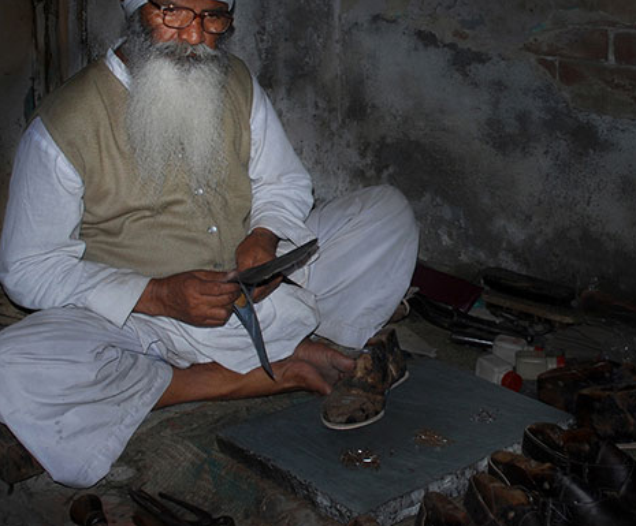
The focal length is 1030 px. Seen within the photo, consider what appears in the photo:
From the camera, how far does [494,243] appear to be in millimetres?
4513

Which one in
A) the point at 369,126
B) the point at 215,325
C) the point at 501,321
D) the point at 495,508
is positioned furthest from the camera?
the point at 369,126

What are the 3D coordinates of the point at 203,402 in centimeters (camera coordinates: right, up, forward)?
(-39, -47, 351)

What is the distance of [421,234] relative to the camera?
4.78m

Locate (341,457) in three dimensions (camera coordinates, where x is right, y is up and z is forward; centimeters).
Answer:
(7, -57, 301)

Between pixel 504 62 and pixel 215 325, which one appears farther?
pixel 504 62

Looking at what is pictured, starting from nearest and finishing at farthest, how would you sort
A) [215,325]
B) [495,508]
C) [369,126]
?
[495,508]
[215,325]
[369,126]

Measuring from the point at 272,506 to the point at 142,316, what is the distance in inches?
29.2

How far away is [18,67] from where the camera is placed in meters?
4.03

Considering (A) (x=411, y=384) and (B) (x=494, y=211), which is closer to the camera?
(A) (x=411, y=384)

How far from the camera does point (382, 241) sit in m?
3.49

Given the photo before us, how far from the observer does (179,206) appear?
321cm

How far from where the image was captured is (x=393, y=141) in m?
4.79

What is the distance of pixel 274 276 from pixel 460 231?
1.70 m

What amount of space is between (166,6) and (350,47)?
1.91 metres

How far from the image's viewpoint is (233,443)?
3.12 meters

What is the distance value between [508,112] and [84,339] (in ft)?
6.94

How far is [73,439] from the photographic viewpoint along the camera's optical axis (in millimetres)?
2979

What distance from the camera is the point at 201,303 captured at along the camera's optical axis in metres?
2.96

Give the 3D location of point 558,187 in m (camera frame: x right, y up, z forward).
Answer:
(0.98, 0.31, 4.19)

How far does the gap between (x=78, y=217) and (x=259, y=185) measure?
65 cm

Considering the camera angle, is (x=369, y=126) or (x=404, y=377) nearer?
(x=404, y=377)

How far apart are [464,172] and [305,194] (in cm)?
130
